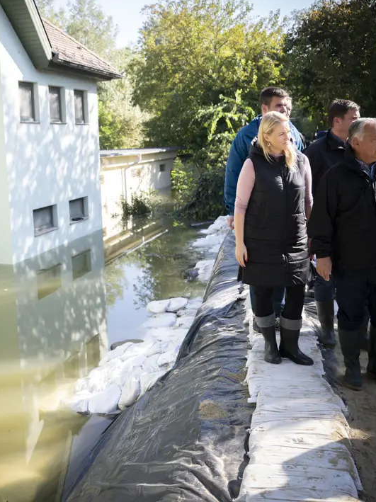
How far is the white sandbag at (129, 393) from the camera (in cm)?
544.9
